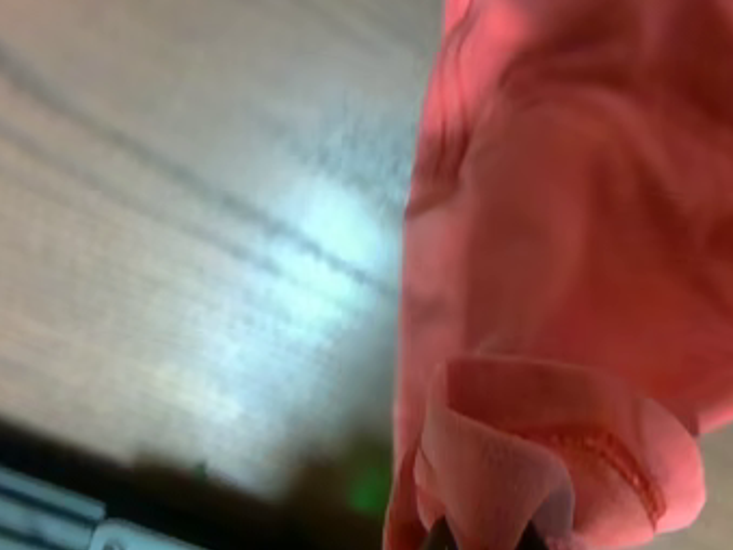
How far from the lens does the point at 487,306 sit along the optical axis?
23.4cm

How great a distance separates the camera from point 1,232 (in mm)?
289

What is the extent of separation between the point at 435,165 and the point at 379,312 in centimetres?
6.5

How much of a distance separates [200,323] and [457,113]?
5.15 inches

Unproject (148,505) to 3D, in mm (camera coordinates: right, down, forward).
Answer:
(-91, 98, 314)

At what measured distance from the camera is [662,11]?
8.70 inches

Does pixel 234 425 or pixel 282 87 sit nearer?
pixel 282 87

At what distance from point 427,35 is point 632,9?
6.8cm

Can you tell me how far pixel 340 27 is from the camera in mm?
243

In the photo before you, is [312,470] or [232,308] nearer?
[232,308]

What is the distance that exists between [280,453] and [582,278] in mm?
151

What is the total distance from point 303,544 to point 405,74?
20.9 cm

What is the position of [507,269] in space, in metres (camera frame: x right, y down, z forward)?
(0.048, -0.002, 0.234)

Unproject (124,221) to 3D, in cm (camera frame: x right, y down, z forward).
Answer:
(-8.8, -1.9, 28.0)

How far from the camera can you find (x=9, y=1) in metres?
0.259

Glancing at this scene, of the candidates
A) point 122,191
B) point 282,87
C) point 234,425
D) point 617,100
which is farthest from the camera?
point 234,425

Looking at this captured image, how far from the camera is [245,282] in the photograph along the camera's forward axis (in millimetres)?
281

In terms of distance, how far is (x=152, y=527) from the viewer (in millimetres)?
299

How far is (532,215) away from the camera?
0.763 feet

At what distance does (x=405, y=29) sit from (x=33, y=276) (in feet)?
0.561

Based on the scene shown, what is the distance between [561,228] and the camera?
233mm

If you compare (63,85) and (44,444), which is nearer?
(63,85)

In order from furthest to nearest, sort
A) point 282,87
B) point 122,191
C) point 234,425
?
1. point 234,425
2. point 122,191
3. point 282,87
